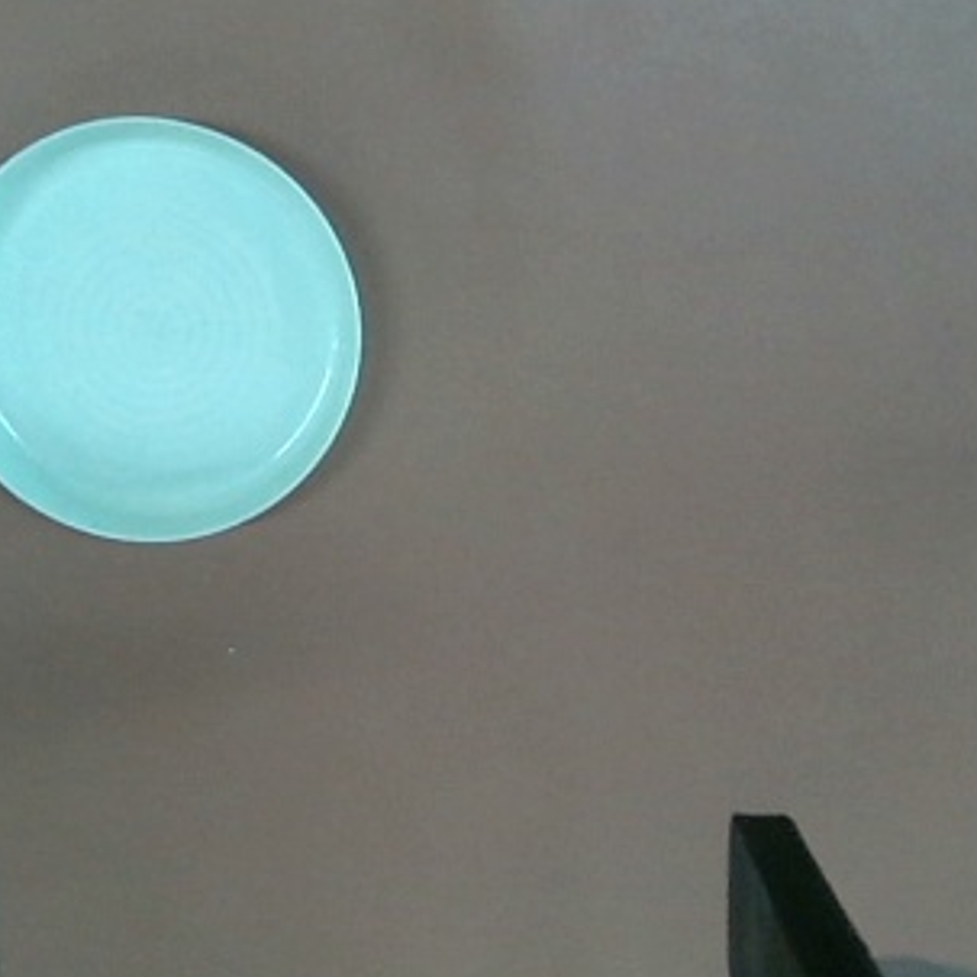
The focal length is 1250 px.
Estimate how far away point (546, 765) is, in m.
0.597
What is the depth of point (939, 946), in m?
0.621
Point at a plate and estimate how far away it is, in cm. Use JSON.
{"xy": [146, 324], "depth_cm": 55.3}
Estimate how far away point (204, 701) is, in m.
0.585
